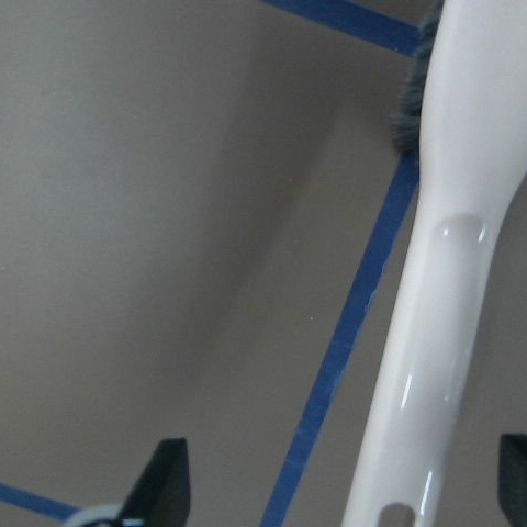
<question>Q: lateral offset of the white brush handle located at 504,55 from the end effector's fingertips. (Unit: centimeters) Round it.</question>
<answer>About 4 centimeters to the right, I think.</answer>
